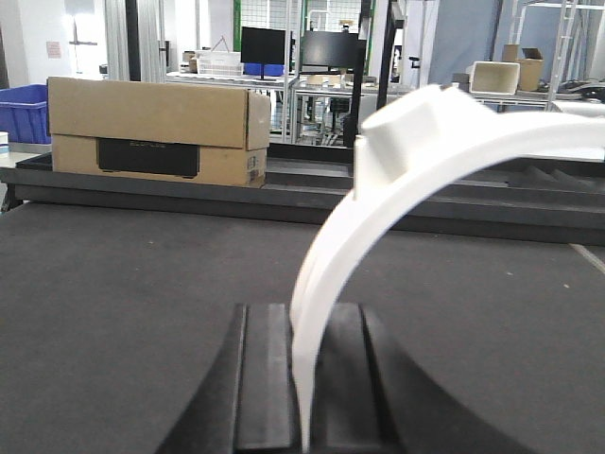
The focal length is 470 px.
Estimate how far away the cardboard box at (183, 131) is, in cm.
105.2
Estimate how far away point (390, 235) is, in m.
1.00
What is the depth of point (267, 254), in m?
0.89
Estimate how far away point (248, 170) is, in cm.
107.8
